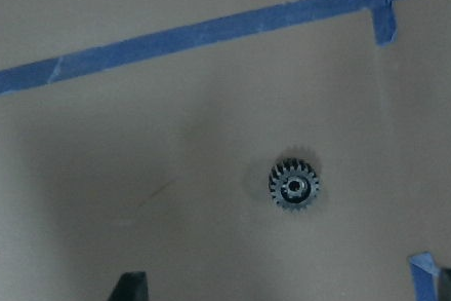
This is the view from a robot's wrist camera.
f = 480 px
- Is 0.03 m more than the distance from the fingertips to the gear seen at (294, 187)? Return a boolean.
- false
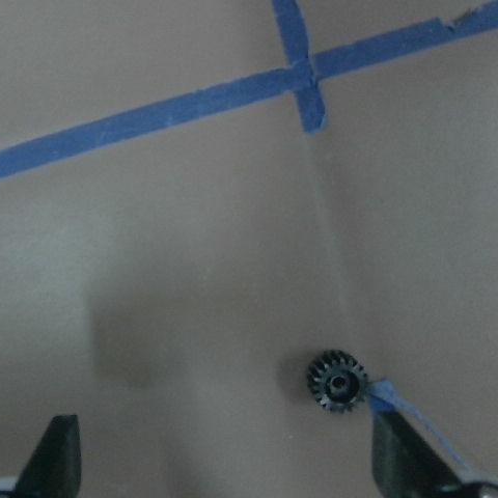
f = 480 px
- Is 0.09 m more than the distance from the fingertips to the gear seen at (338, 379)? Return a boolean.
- true
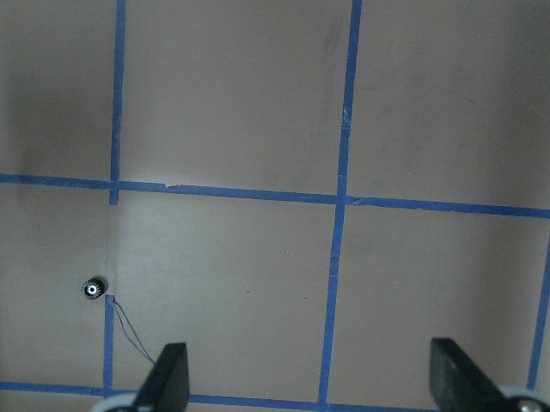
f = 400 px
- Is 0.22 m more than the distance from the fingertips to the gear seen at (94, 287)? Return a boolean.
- false
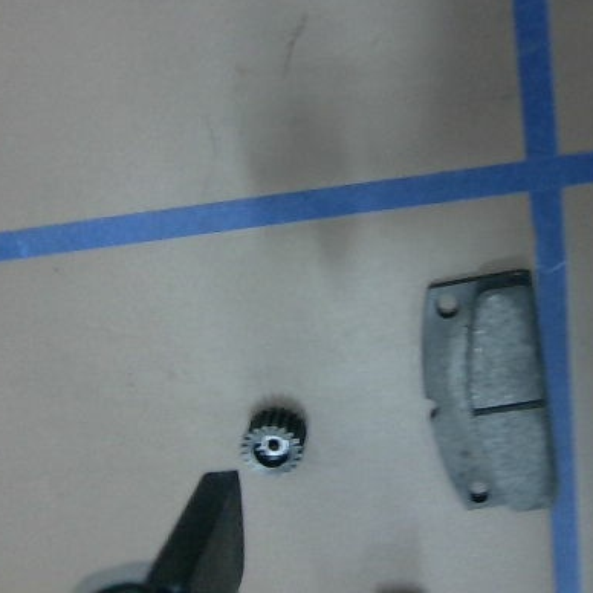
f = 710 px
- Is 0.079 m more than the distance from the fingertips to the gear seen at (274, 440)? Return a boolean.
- false
